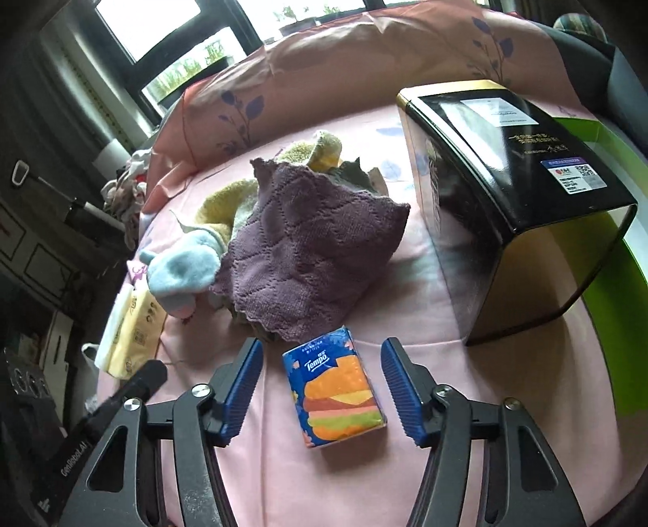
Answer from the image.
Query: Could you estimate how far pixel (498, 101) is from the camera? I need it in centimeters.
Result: ~9.1 centimeters.
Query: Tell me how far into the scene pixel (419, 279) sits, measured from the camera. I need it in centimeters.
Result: ~19.1 centimeters.
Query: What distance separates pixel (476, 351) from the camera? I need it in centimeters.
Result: ~14.4 centimeters.
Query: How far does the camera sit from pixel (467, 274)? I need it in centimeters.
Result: ~11.0 centimeters.
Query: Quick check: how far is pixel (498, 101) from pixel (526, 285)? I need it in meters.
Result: ~0.108 meters.
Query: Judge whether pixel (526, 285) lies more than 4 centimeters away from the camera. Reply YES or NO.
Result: YES.
